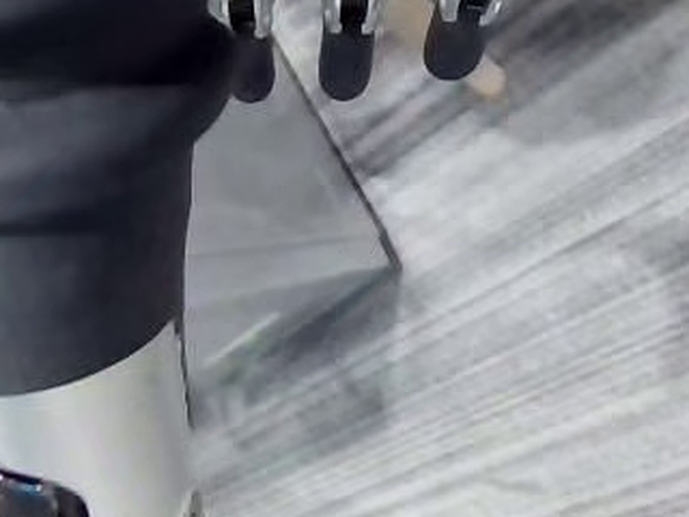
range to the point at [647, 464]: 21.6 inches
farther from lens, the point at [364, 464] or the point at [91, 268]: the point at [364, 464]
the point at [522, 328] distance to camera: 22.6 inches
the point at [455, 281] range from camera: 23.4 inches
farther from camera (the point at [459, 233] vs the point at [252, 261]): the point at [459, 233]
